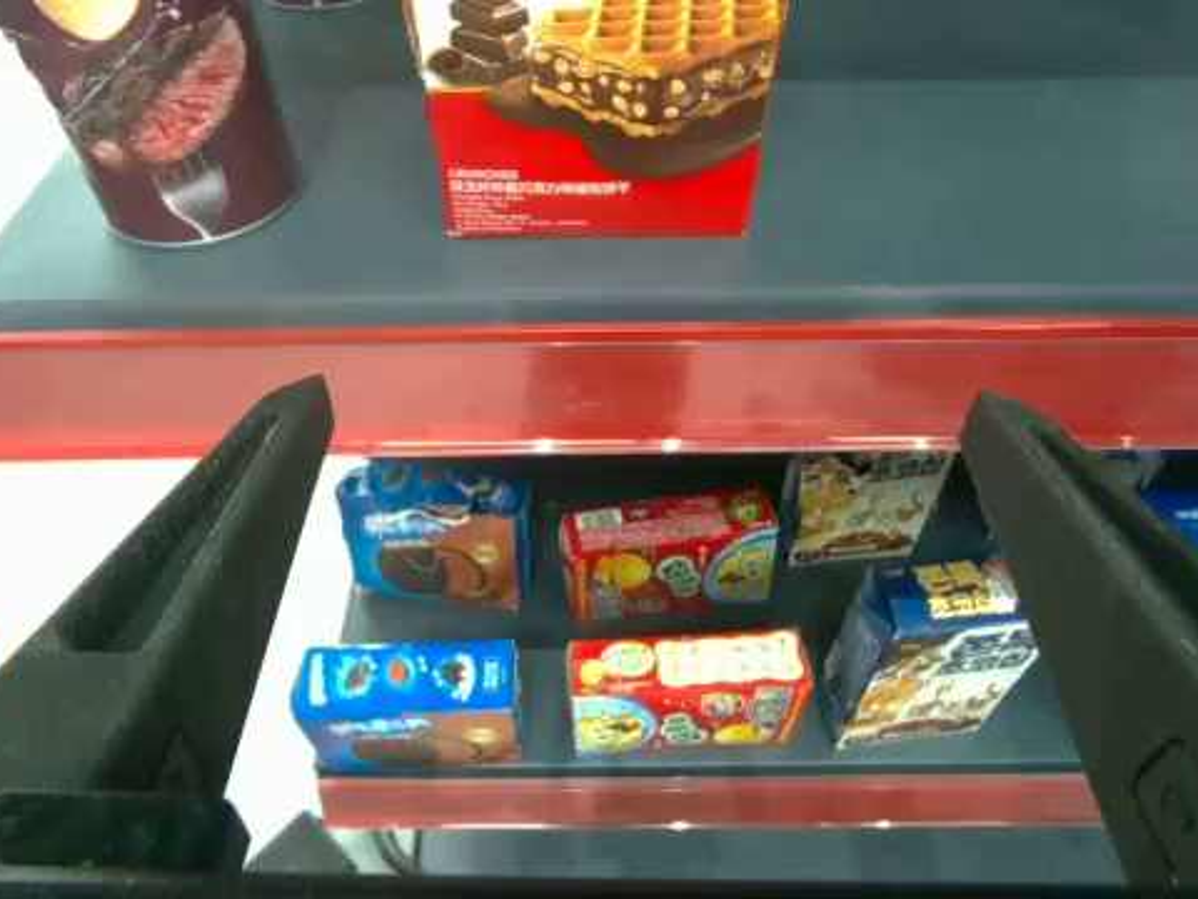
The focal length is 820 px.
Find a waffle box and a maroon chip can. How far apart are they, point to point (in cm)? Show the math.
Waffle box: pixel (595, 96), depth: about 22.8 cm
Maroon chip can: pixel (146, 66), depth: about 22.4 cm
Difference in the image plane: about 12.5 cm
Depth difference = 22.8 - 22.4 = 0.4 cm
Total distance = sqrt(difference in the image plane^2 + depth difference^2) = sqrt(12.5^2 + 0.4^2) = 12.5 cm
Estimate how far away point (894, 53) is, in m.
0.33
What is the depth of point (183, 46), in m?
0.23
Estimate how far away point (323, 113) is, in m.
0.31
